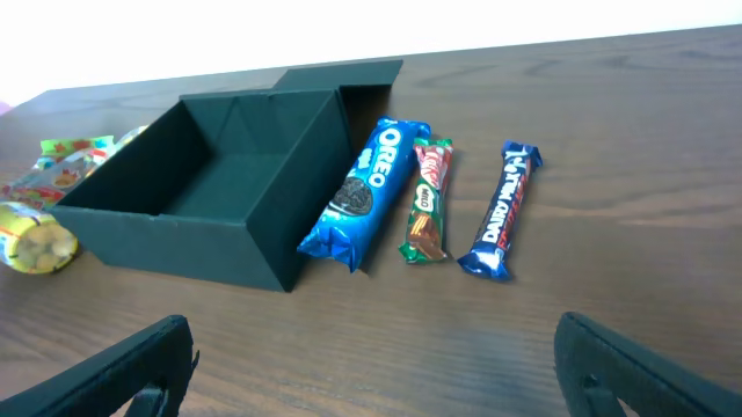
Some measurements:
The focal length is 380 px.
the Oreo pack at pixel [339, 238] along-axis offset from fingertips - 16.7 cm
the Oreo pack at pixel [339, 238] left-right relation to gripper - Left
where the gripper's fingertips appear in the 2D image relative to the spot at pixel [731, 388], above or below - Above
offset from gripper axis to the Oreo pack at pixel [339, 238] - Left by 2.2 cm / down by 6.3 cm
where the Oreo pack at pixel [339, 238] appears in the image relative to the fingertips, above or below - Above
